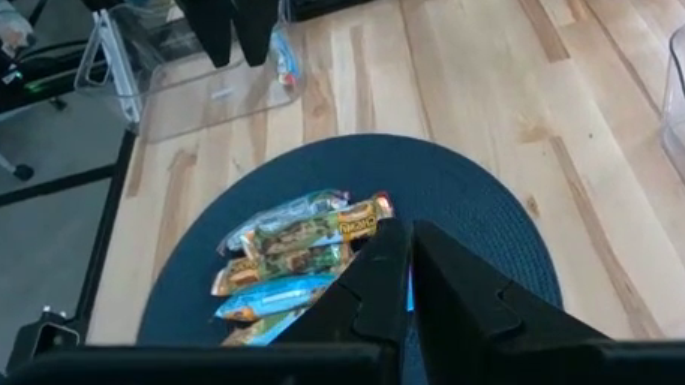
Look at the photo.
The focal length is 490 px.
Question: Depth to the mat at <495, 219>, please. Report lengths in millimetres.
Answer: 430

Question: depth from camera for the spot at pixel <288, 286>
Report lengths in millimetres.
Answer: 413

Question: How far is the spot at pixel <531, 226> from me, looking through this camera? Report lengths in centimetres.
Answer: 41.6

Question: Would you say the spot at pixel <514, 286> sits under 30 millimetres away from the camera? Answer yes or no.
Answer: no

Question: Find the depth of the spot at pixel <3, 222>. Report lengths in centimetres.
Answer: 196.4

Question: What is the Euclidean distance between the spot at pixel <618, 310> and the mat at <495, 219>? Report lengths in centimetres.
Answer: 11.9

